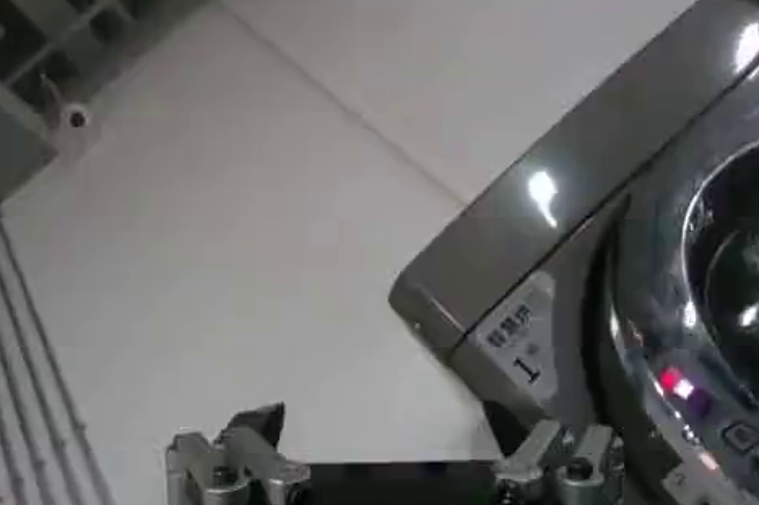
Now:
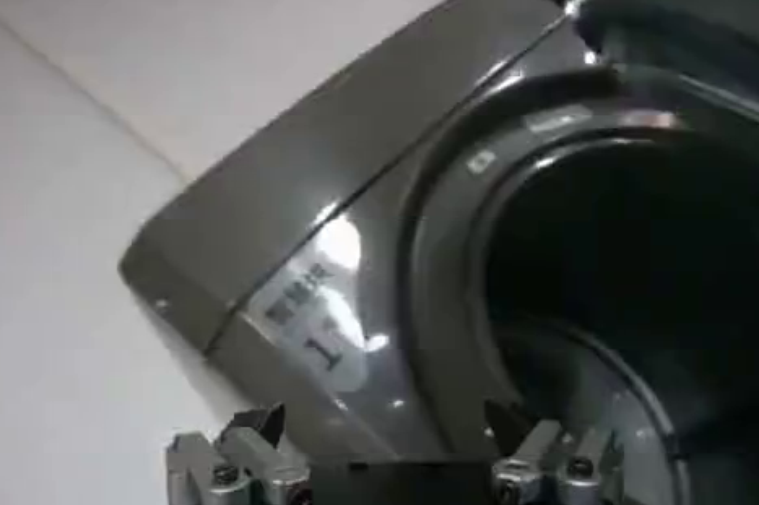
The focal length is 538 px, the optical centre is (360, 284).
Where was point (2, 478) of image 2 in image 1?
[285, 414]
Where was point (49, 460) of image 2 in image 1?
[315, 405]
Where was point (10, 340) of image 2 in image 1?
[283, 312]
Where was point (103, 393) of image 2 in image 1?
[349, 358]
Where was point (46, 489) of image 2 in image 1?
[314, 426]
